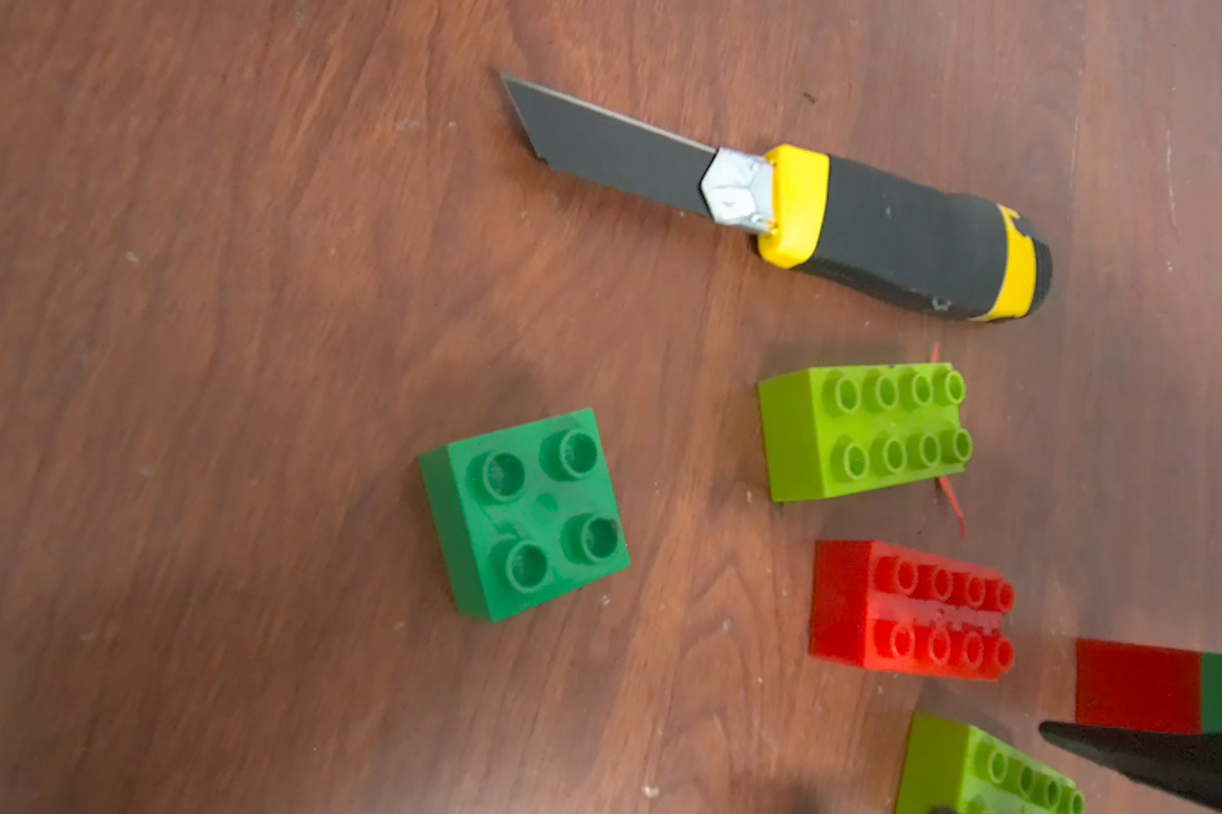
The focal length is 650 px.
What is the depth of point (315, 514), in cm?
12.1
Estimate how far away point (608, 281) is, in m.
0.157
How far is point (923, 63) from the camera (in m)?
0.235
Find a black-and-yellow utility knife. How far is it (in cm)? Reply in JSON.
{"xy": [942, 254], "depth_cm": 20.3}
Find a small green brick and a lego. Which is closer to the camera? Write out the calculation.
Small green brick: at (859, 423), depth ≈ 17.3 cm
Lego: at (523, 504), depth ≈ 12.2 cm
Depths: 12.2 < 17.3
Answer: lego
